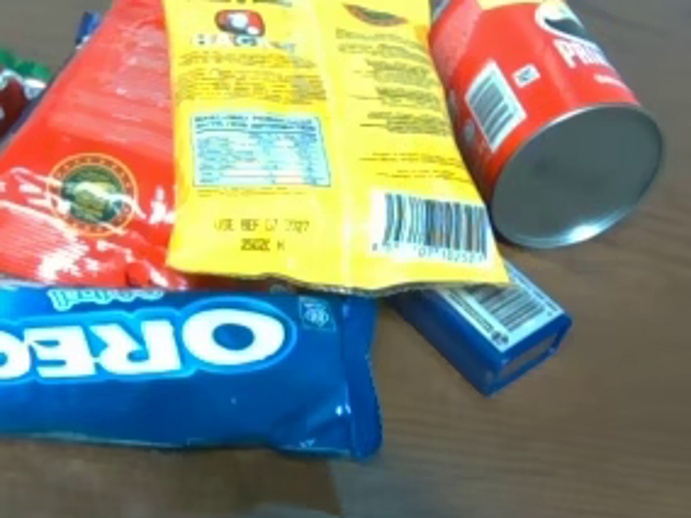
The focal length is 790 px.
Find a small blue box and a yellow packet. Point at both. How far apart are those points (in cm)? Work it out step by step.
Small blue box: at (492, 329), depth ~ 26.3 cm
Yellow packet: at (332, 203), depth ~ 24.3 cm
Gap across the image ~ 6.6 cm
Depth gap = 26.3 - 24.3 = 2.0 cm
Distance = sqrt(gap across the image**2 + depth gap**2) = sqrt(6.6**2 + 2.0**2) = 6.9 cm
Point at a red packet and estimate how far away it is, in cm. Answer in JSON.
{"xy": [66, 220], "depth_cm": 25.7}
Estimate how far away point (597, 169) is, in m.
0.299
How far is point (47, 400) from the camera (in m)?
0.213
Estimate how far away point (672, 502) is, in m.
0.261
